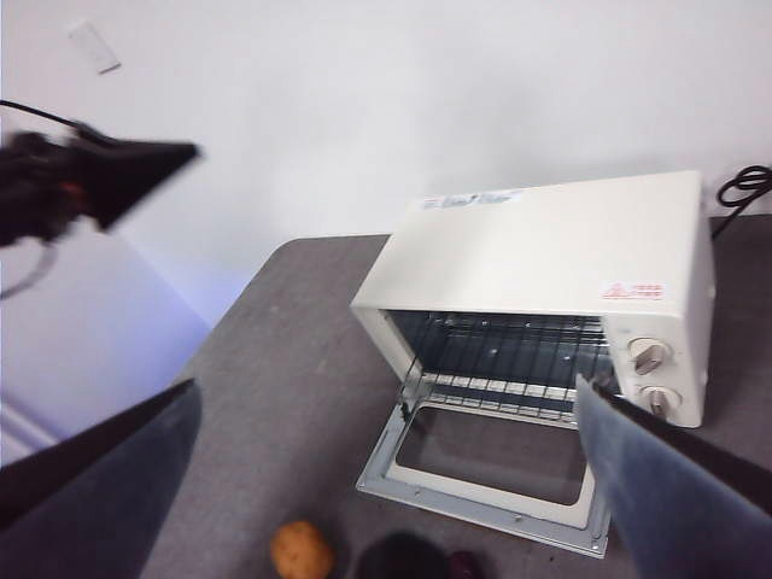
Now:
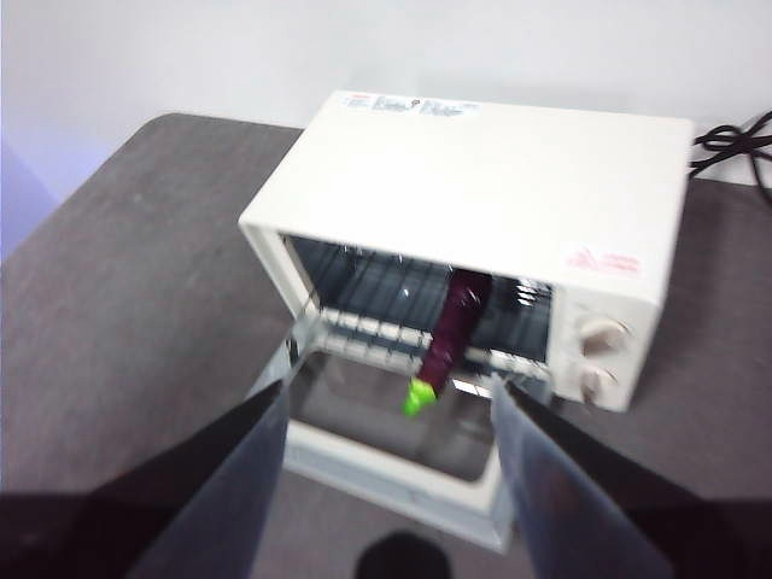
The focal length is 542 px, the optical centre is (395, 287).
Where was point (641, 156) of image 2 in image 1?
[659, 205]
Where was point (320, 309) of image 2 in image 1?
[422, 373]
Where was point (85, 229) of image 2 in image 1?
[237, 340]
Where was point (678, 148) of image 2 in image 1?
[691, 193]
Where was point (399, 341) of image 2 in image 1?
[489, 389]
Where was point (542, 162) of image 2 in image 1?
[578, 224]
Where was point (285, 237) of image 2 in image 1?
[386, 313]
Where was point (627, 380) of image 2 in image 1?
[691, 394]
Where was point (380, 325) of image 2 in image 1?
[471, 378]
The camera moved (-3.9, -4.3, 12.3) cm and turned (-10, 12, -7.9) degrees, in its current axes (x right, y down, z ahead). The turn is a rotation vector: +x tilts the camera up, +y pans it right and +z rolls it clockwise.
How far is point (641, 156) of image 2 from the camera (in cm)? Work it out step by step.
Same point in image 1: (659, 205)
Lens distortion: small
Without the rotation = (659, 205) rotated by (10, -12, 7.9) degrees = (551, 144)
Parallax in x = 551 − 641 = -90 px
Pixels from centre = 551 − 395 = 156 px
Depth = (focal length × move right − pixels from centre × move ahead) / parallax = (542 × (-3.9) − 156 × 12.3) / (-90) = (-2113.8 − 1918.8) / (-90) = -4032.6 / (-90) = 44.8 cm
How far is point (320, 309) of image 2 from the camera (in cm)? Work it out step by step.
Same point in image 1: (422, 373)
Lens distortion: small
Without the rotation = (422, 373) rotated by (10, -12, 7.9) degrees = (303, 273)
Parallax in y = 273 − 309 = -36 px
Pixels from centre = 273 − 287 = -14 px
Depth = (focal length × move down − pixels from centre × move ahead) / parallax = (542 × (-4.3) − (-14) × 12.3) / (-36) = (-2330.6 − (-172.2)) / (-36) = -2158.4 / (-36) = 60.0 cm
